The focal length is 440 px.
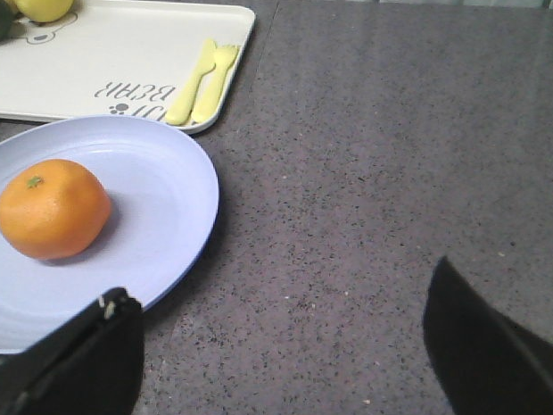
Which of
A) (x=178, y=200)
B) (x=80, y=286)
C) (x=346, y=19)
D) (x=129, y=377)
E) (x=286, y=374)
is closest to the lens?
(x=129, y=377)

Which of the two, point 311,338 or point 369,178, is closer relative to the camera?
point 311,338

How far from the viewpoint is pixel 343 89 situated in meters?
0.474

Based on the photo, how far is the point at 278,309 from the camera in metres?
0.306

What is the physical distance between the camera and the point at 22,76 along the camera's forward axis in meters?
0.497

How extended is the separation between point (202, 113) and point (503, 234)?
28.8 centimetres

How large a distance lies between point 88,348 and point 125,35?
1.802 feet

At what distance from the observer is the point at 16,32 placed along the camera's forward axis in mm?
564

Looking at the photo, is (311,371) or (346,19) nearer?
(311,371)

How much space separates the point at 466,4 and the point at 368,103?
271 millimetres

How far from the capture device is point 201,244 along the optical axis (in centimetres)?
30.5

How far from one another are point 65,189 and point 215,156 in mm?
141

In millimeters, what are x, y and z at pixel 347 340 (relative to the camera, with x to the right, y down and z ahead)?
(46, 86, 290)

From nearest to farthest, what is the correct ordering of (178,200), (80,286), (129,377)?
(129,377) < (80,286) < (178,200)

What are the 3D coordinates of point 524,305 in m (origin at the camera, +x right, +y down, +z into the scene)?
(0.169, 0.066, 0.305)

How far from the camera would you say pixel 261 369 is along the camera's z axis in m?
0.279

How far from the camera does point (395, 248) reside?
0.337 m

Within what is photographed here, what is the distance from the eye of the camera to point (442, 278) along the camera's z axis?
11.1 centimetres

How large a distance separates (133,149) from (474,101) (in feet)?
1.132

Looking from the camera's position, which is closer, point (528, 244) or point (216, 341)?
point (216, 341)

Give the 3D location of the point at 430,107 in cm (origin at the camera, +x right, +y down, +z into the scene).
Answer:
(15.7, -10.2, 45.0)

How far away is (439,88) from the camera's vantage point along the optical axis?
1.546ft

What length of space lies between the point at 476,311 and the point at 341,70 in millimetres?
444
